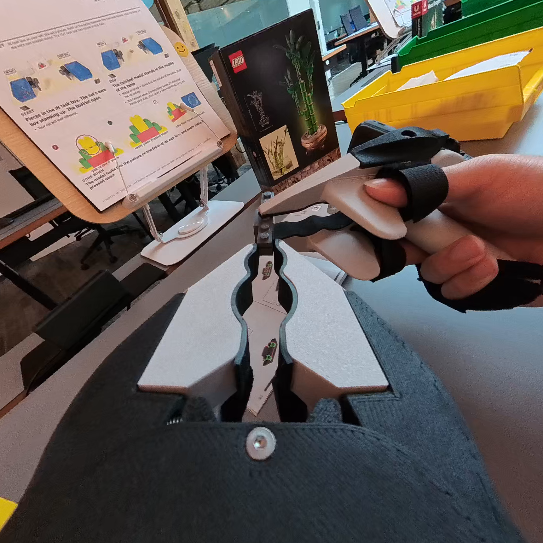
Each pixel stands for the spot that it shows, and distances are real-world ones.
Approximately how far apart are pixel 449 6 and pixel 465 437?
215.5cm

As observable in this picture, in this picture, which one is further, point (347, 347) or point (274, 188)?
point (274, 188)

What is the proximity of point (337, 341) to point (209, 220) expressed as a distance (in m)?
0.541

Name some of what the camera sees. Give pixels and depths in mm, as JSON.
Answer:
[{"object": "open booklet", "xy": [263, 324], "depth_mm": 297}, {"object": "table", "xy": [489, 341], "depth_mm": 206}, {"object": "instruction board", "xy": [96, 95], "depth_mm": 377}, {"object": "set box", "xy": [276, 95], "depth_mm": 459}]

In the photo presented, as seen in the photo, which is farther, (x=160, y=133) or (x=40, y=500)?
(x=160, y=133)

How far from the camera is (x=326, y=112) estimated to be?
519mm

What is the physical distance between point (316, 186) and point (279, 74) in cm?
42.9

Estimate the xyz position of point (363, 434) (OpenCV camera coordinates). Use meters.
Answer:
(0.019, 0.033, 0.052)

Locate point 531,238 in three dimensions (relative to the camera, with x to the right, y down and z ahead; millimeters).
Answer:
(141, -18, 140)

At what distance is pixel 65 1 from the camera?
363 mm

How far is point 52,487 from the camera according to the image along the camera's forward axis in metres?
0.048

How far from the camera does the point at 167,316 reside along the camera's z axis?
3.36 inches

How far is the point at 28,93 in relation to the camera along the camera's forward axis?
1.094ft

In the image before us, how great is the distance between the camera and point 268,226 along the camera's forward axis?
140 mm

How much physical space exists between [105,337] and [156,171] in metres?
0.275

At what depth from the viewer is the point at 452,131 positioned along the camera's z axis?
17.55 inches

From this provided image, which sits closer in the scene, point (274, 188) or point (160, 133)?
point (160, 133)

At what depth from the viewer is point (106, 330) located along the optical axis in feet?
1.307
